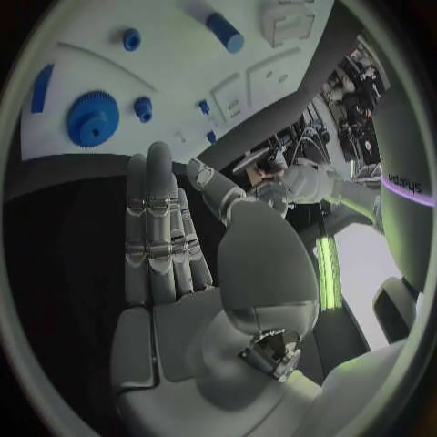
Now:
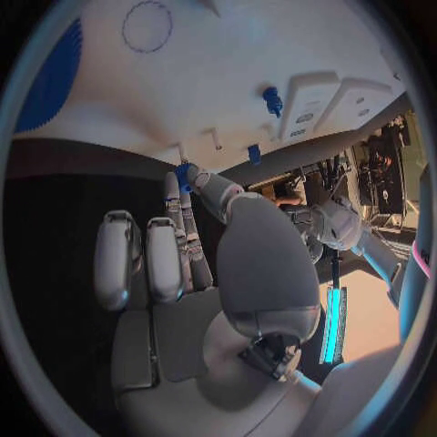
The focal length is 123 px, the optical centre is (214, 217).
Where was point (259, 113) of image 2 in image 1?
[203, 114]
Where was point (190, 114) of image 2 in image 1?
[164, 128]
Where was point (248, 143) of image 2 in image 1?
[205, 132]
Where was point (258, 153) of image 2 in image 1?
[213, 137]
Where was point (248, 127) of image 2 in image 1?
[200, 123]
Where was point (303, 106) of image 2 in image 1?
[227, 99]
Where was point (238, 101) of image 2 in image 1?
[187, 114]
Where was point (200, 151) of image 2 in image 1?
[175, 146]
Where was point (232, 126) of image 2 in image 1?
[189, 126]
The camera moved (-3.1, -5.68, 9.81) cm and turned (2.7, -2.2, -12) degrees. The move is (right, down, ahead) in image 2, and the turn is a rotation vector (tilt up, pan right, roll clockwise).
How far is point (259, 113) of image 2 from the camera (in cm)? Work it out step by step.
Same point in image 1: (203, 114)
Lens distortion: too large to triangulate
Depth ~ 11.0 cm
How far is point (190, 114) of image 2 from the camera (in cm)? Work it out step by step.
Same point in image 1: (164, 128)
Lens distortion: too large to triangulate
Depth ~ 9.1 cm
